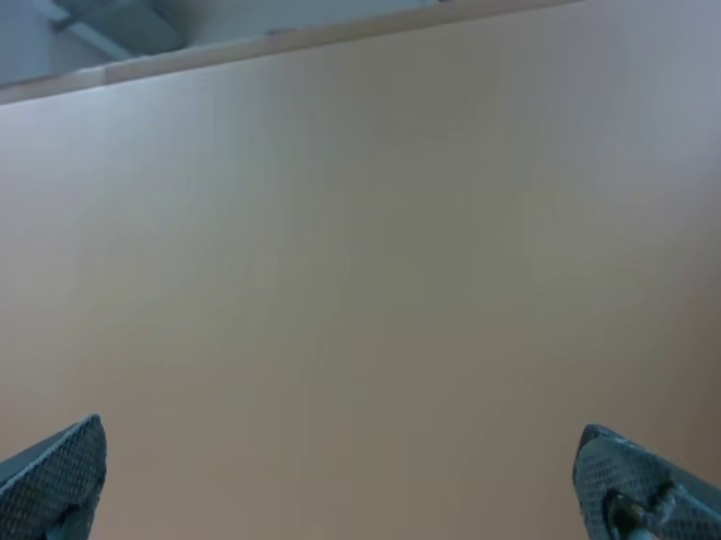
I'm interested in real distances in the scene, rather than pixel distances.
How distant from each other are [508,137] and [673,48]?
209 mm

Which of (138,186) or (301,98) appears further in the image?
(138,186)

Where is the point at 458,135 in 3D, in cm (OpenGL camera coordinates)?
(12.7, 17.4, -63.6)

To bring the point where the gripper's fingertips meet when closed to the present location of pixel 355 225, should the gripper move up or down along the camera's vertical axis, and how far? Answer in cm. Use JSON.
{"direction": "up", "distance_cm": 9.4}

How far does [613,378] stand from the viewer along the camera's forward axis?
582 mm

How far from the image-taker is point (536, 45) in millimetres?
616

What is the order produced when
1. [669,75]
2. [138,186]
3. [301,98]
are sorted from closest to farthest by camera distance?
[669,75] → [301,98] → [138,186]

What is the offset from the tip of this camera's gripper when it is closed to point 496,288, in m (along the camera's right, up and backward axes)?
(0.173, 0.011, -0.523)

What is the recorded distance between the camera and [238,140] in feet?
2.304

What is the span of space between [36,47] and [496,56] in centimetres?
231.2

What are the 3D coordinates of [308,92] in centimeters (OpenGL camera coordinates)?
(-7.3, 25.0, -68.0)

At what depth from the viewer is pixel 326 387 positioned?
2.170ft

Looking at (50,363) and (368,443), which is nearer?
(368,443)

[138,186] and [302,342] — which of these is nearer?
[302,342]

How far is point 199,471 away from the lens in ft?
2.283

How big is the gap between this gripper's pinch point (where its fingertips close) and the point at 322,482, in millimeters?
616

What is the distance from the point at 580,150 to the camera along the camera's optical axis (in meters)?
0.603

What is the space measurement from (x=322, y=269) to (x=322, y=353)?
0.377ft

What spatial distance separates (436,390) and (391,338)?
8.8 centimetres

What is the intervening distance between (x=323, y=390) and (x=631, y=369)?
379 mm

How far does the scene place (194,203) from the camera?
71.6 centimetres

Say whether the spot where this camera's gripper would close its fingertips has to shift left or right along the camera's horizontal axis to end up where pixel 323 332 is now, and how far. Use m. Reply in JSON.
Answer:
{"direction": "left", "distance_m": 0.047}

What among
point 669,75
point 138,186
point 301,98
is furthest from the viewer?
point 138,186

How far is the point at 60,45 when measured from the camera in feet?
6.796

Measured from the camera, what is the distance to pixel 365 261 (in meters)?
0.657

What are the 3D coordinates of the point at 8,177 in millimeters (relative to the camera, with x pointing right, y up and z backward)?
(-598, 157, -796)

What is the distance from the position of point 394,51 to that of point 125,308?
0.546 m
